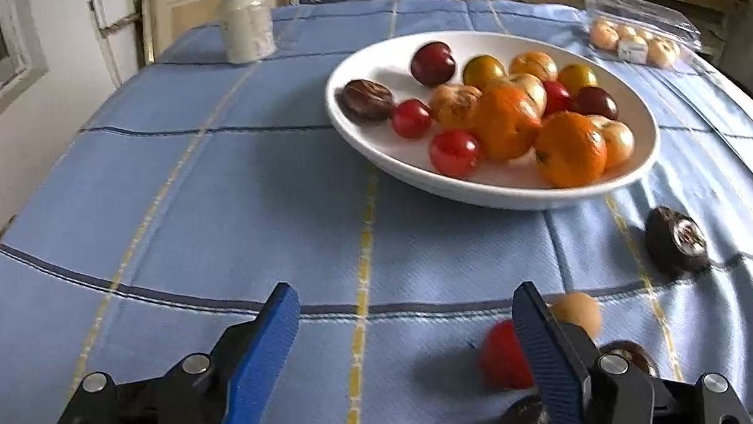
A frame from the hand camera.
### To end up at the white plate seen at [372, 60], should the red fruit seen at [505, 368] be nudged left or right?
Left

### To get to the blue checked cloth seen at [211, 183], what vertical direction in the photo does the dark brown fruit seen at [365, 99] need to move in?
Down

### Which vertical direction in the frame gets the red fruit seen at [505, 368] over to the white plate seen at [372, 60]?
Up

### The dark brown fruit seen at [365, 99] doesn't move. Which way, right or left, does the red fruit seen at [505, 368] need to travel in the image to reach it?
Left

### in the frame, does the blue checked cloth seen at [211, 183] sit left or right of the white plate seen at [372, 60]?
Left

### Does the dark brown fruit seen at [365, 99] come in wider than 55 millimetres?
No

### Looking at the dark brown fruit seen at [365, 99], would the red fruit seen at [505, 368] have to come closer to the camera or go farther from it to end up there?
Farther

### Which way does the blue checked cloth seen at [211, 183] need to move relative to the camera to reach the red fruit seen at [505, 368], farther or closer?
Closer

